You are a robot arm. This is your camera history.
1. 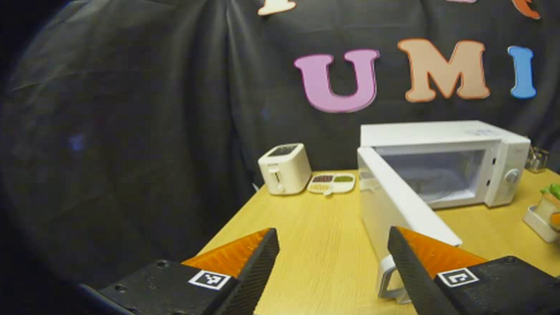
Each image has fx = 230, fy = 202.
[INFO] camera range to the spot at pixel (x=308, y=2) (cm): 66
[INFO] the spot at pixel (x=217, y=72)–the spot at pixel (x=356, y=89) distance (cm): 55
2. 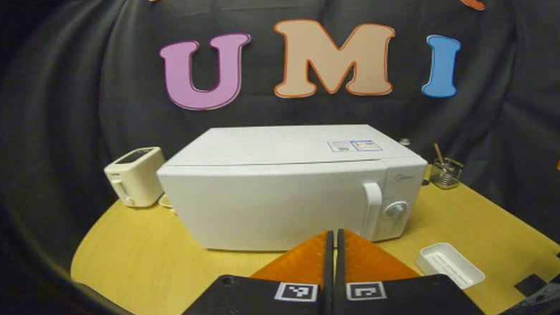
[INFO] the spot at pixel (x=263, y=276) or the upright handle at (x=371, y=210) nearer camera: spot at pixel (x=263, y=276)
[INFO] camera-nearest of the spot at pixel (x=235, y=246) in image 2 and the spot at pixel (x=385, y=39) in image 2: spot at pixel (x=235, y=246) in image 2
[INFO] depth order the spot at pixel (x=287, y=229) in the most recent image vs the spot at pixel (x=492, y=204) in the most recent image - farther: spot at pixel (x=492, y=204) in the most recent image
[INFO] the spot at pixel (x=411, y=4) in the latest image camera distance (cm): 48
